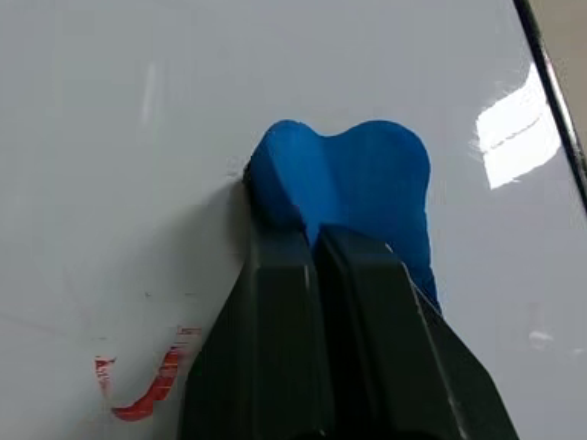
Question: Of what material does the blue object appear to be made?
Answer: It appears to be made of a soft, foam-like material.

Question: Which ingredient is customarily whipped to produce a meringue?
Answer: Egg whites

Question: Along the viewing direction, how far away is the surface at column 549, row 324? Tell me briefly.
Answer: Somewhere near 120 millimetres.

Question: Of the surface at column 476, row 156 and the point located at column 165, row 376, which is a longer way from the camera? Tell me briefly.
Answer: the surface at column 476, row 156

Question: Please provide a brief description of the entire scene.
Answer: Dark gripper fingers extend from the bottom of the view toward a blue object with a wavy outline, which rests against a glossy white surface. A partly broken red curved mark appears on the surface at the lower left. A bright reflection is visible near the dark edge of the surface at the upper right.

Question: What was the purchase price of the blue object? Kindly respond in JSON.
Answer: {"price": null, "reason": "The price cannot be determined from the photo."}

